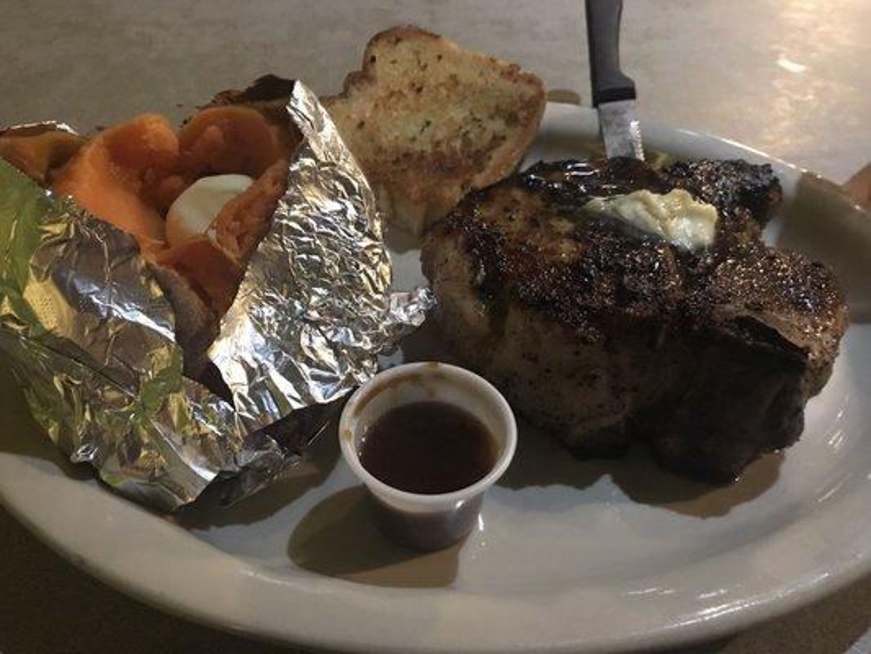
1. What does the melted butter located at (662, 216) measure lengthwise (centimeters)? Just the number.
5
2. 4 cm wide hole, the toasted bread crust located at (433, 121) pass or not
no
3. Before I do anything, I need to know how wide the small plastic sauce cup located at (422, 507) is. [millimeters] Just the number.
63
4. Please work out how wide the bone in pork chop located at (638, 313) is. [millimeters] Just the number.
107
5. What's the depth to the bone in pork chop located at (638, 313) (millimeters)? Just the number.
463
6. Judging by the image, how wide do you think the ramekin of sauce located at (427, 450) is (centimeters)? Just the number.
6
